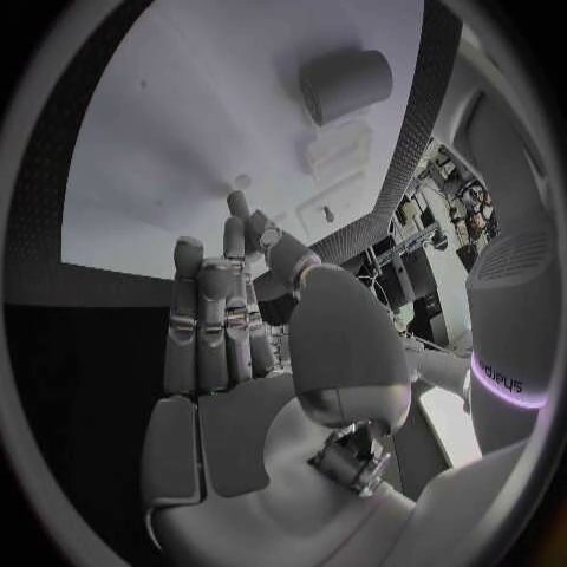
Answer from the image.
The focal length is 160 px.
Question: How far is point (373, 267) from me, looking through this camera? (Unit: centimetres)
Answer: 119.5 cm, roughly.

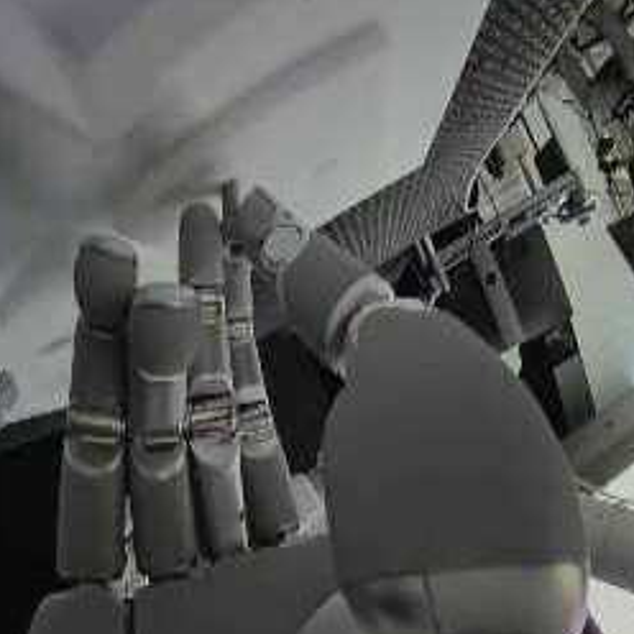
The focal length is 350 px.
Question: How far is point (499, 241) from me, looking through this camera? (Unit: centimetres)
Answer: 125.2 cm, roughly.

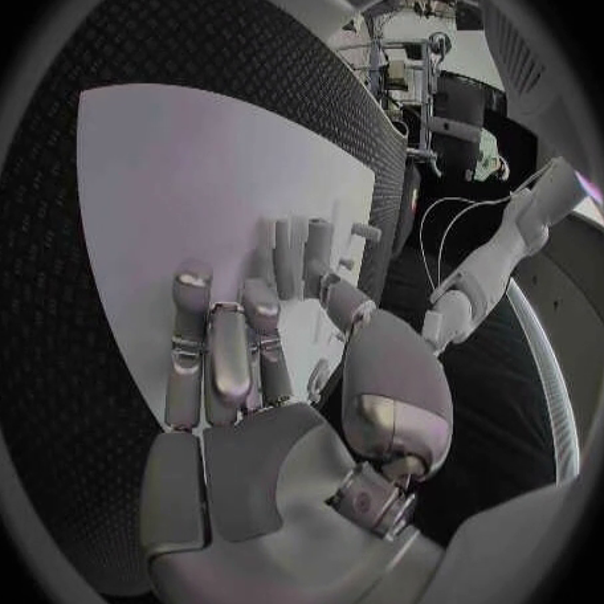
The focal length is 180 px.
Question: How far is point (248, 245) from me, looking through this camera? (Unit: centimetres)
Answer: 12.1 cm, roughly.

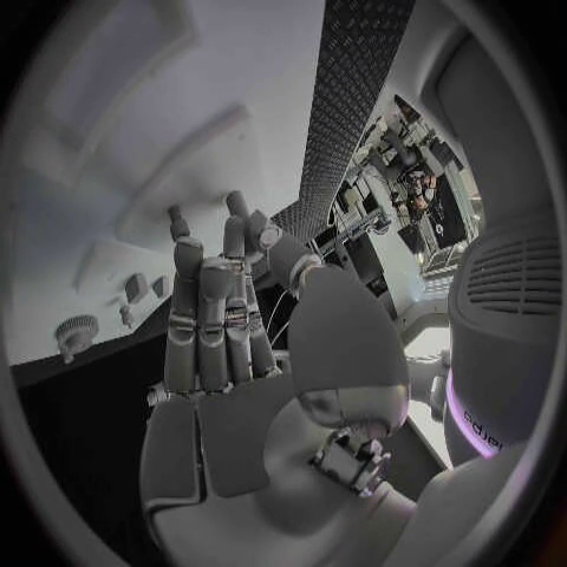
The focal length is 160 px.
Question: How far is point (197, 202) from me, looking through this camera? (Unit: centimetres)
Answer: 11.1 cm, roughly.

